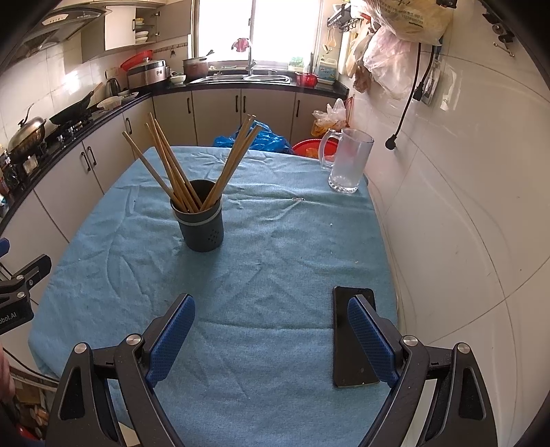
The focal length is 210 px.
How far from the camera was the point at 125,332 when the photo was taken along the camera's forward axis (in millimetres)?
248

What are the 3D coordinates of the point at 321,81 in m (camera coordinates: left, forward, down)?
(-0.403, 1.327, -1.260)

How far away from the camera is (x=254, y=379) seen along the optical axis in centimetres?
23.5

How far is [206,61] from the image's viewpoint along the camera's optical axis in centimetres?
125.8

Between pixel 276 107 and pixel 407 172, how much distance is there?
1.078 metres

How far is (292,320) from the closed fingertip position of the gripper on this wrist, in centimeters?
19.1

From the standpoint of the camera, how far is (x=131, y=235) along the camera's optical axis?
367 mm

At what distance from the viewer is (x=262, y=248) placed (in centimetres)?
37.7

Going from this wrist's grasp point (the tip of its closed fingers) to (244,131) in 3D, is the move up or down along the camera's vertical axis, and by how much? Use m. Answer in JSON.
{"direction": "up", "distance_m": 0.173}

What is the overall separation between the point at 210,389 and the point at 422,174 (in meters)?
0.640

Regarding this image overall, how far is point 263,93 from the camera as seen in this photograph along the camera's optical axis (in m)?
1.176

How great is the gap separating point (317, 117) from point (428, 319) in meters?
1.194

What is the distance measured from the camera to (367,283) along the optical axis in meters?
0.343

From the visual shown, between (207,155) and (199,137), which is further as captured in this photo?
(199,137)

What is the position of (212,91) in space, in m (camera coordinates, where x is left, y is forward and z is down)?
(0.408, 1.171, -1.017)

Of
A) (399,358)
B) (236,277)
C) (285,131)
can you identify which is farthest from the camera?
(285,131)

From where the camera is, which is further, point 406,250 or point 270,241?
point 406,250

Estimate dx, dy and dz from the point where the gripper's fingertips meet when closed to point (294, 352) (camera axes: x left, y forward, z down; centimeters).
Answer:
(-3.1, 13.5, 12.5)

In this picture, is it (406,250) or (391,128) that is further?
(391,128)

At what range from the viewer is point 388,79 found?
1.395 feet

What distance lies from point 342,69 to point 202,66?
3.705ft

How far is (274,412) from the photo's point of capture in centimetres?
20.6

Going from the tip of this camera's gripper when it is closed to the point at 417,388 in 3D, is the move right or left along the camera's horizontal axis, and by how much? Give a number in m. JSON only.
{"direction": "right", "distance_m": 0.050}

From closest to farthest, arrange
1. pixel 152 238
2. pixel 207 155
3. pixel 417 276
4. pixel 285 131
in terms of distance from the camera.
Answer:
pixel 152 238 → pixel 417 276 → pixel 207 155 → pixel 285 131

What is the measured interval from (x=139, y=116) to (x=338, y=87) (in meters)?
1.484

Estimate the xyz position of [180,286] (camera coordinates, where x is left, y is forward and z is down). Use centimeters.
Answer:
(14.7, 31.4, 7.9)

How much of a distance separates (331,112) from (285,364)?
120.5 cm
